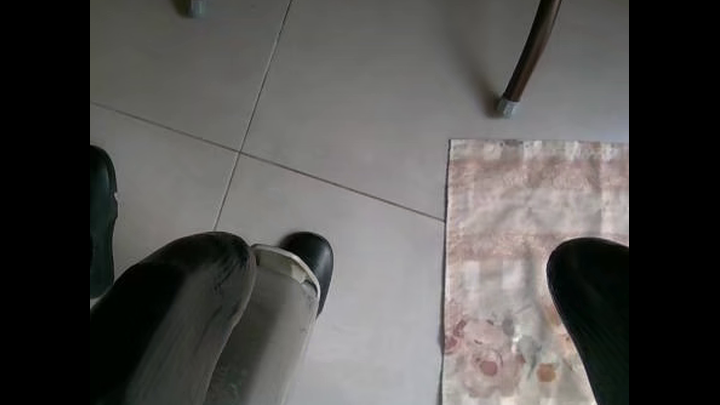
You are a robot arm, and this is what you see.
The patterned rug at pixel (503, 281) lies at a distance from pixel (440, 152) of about 18.9 cm.
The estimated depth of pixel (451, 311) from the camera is 64.7 cm.
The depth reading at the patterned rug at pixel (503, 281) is 64.8 cm.
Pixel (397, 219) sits 64.9 cm from the camera.
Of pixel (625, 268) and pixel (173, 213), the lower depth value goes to pixel (625, 268).
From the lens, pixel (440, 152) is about 64.9 cm away.
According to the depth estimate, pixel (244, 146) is 64.9 cm from the camera.
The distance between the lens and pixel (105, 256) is 62.9 cm.
